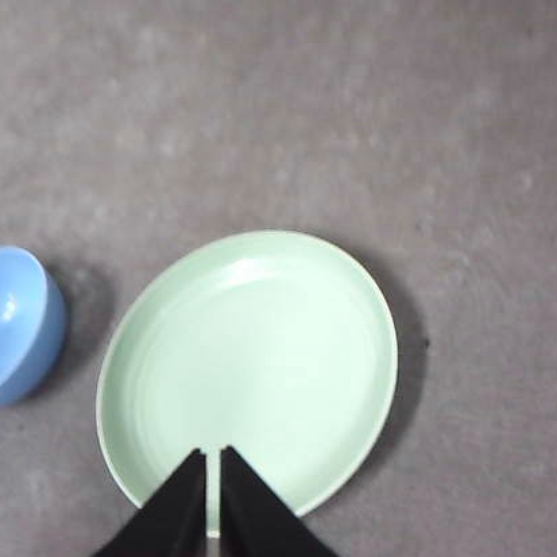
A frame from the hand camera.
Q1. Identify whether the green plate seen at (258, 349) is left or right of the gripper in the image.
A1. right

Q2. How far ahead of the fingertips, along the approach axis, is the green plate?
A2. around 26.0 cm

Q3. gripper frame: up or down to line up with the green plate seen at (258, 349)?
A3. down

